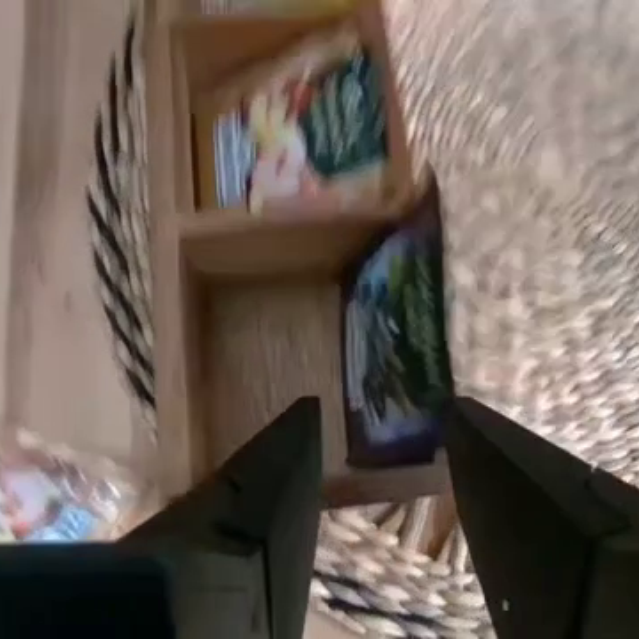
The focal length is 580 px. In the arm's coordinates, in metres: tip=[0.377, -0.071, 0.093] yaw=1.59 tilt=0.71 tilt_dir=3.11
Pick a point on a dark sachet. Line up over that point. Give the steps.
Dark sachet: at (393, 347)
Spot straight below the gripper: (370, 454)
Offset right in the picture ≈ 0.006 m
Offset up in the picture ≈ 0.027 m
Picture right, in the arm's axes = (cos(yaw), sin(yaw)) = (cos(1.59), sin(1.59)) = (-0.019, 1.000)
Picture up, in the arm's axes = (-sin(yaw), cos(yaw)) = (-1.000, -0.019)
Move = offset right × picture right + offset up × picture up = 0.006 × (-0.019, 1.000) + 0.027 × (-1.000, -0.019) = (-0.027, 0.005) m
Target = tip + move = (0.377, -0.071) + (-0.027, 0.005) = (0.350, -0.066) m
Distance to move = √((-0.027)² + 0.005²) = 0.027 m
Lined up to begin with (within 0.02 m)? 0.027 ≥ 0.02, so no
